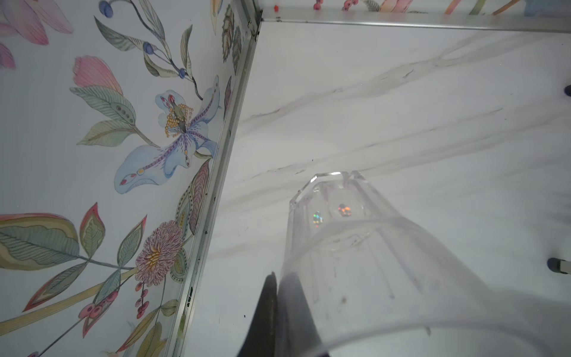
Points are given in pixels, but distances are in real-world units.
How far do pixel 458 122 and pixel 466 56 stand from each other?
106 mm

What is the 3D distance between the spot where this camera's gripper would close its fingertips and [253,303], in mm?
243

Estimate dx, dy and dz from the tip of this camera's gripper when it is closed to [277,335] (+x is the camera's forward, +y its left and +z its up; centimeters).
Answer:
(-2.6, 0.1, 0.0)

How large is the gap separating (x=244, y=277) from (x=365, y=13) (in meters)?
0.485

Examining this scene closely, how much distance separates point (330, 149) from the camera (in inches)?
12.64

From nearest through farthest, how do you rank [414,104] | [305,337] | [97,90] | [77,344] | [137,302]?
[305,337] < [97,90] < [77,344] < [137,302] < [414,104]

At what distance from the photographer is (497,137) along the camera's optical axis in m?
0.287

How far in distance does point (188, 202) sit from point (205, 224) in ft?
0.193

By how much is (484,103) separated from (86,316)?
572 millimetres

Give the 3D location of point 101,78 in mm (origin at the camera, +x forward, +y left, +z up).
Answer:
(192, 173, 85)

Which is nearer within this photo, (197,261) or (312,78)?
(312,78)

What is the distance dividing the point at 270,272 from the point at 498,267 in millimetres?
302

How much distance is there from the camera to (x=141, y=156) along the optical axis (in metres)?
0.248

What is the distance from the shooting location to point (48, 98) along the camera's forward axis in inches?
6.25

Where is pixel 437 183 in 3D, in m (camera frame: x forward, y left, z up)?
(0.289, -0.222, -0.013)

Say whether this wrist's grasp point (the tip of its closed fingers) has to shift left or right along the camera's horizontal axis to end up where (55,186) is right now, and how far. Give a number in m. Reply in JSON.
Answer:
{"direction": "left", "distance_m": 0.194}

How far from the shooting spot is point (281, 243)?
0.305 meters

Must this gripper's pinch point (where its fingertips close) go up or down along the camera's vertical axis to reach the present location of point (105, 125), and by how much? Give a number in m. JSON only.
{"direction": "up", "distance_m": 0.096}

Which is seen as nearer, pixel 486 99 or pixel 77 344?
pixel 77 344

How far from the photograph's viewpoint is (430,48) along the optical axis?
326 mm

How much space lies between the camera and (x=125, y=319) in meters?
0.265

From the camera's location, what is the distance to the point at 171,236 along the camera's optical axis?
1.064 feet

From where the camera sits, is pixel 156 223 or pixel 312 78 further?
pixel 312 78

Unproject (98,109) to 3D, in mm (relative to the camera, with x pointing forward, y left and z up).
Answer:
(194, 178, 58)

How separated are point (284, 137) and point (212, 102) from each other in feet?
0.495

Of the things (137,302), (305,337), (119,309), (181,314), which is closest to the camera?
(305,337)

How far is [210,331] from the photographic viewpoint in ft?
0.978
